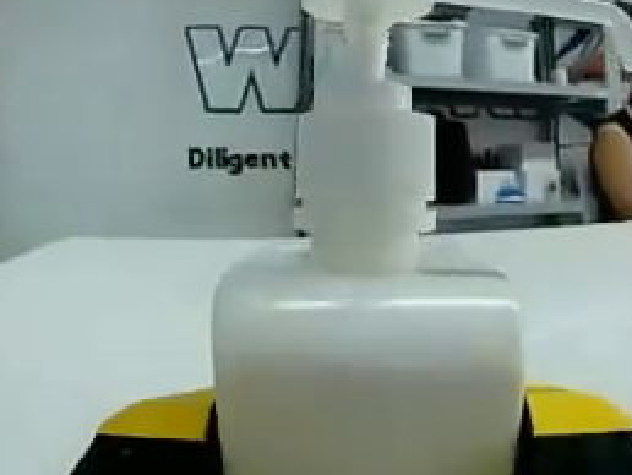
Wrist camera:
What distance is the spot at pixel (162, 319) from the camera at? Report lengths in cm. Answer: about 47.0 centimetres
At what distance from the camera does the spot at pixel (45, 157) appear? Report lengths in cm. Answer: about 227.6 centimetres
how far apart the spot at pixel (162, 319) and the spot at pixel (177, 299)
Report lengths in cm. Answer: about 7.3 centimetres
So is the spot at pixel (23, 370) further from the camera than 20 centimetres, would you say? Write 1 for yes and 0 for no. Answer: 1
